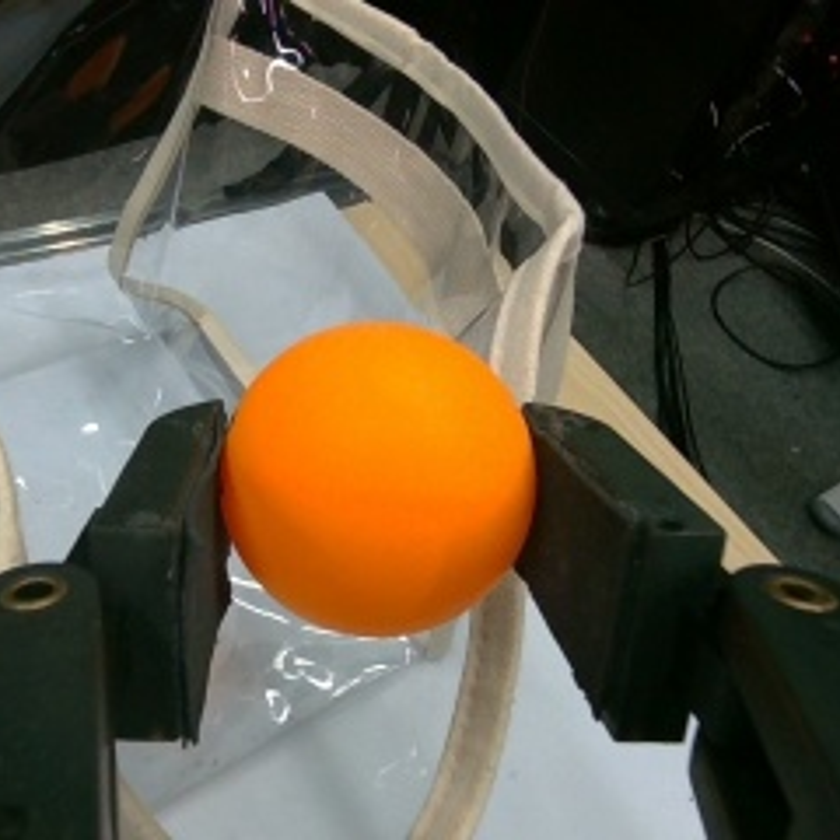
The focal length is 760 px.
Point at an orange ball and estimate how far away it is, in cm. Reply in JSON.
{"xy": [379, 474], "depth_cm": 8.0}
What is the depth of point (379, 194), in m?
0.28
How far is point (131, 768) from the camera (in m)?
0.27
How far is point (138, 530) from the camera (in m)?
0.07
